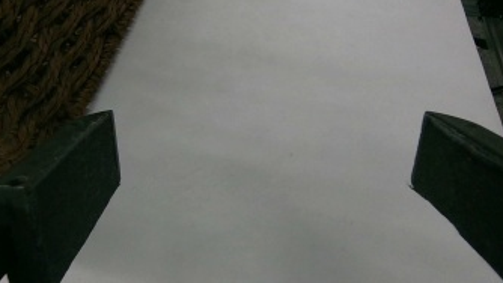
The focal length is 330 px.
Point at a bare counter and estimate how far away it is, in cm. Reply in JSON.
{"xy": [279, 73], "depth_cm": 17.2}
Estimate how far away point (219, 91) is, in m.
0.163
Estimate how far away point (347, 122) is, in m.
0.157
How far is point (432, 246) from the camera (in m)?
0.127
